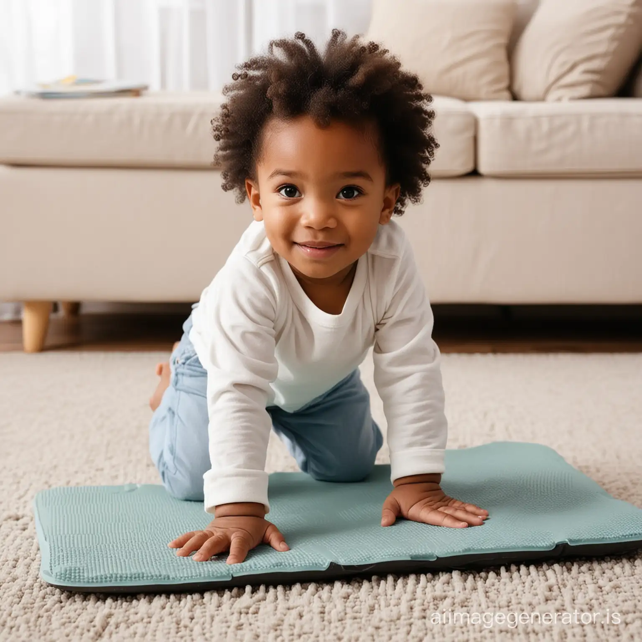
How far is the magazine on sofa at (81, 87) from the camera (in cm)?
180.0
